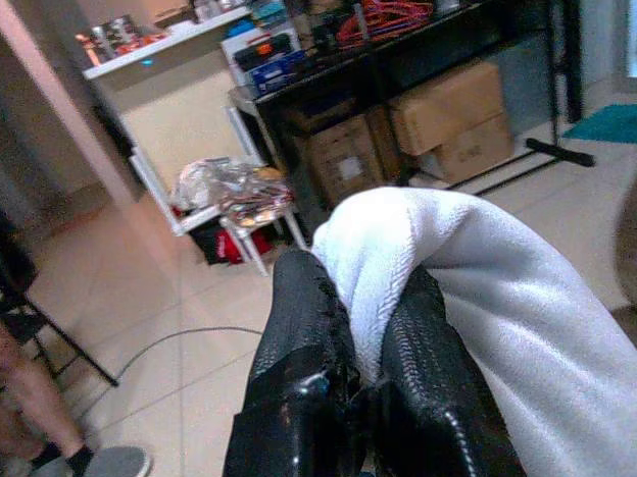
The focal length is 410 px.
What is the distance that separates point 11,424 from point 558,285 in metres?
1.528

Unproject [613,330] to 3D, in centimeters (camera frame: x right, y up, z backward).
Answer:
(6.8, -2.1, -9.5)

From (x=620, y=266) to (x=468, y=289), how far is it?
0.630 m

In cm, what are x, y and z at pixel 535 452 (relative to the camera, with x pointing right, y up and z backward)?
(4.6, -4.6, -8.9)

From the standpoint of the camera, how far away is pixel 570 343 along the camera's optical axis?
0.091 metres

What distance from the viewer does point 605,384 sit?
8.8 centimetres

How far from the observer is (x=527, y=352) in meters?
0.092

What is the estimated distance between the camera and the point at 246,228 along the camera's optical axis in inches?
63.98

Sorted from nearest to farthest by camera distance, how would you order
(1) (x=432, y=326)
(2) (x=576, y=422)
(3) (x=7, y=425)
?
(1) (x=432, y=326)
(2) (x=576, y=422)
(3) (x=7, y=425)

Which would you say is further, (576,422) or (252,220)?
(252,220)

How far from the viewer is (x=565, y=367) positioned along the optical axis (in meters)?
0.090

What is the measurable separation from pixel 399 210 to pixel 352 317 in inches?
0.82

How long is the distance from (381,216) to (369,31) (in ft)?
4.915

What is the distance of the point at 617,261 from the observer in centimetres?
59.1

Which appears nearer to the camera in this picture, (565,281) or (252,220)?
(565,281)

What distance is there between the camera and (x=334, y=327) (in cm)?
6.4

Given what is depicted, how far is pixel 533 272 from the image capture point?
0.095 metres

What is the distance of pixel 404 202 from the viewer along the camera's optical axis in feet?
0.250

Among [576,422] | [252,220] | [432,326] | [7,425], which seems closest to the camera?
[432,326]

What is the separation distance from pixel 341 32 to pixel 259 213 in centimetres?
72.8

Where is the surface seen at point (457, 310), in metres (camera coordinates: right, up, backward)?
(0.033, -0.017, -0.099)

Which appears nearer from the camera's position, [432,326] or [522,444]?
[432,326]
